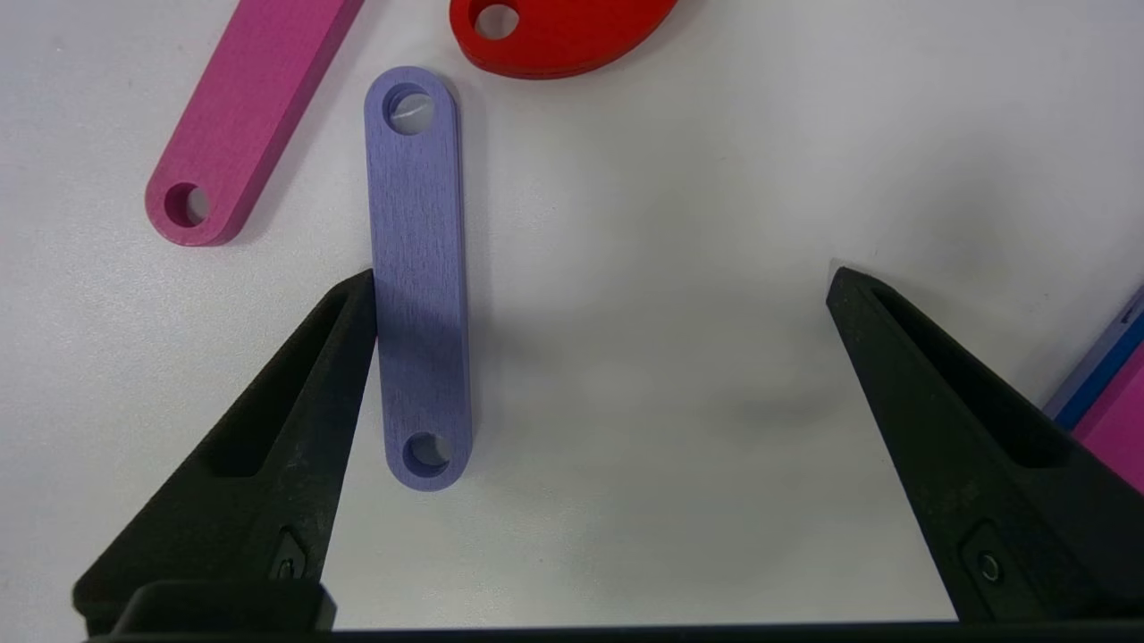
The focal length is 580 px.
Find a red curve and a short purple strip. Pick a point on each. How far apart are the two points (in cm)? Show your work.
Red curve: pixel (554, 37), depth: about 11.5 cm
Short purple strip: pixel (418, 285), depth: about 12.0 cm
Offset in the image plane: about 5.7 cm
Depth offset = 12.0 - 11.5 = 0.5 cm
Straight-line distance = sqrt(offset in the image plane^2 + depth offset^2) = sqrt(5.7^2 + 0.5^2) = 5.7 cm
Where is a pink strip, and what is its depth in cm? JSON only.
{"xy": [245, 116], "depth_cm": 11.5}
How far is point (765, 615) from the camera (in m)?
0.134
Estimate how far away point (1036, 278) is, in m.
0.126
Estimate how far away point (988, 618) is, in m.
0.074
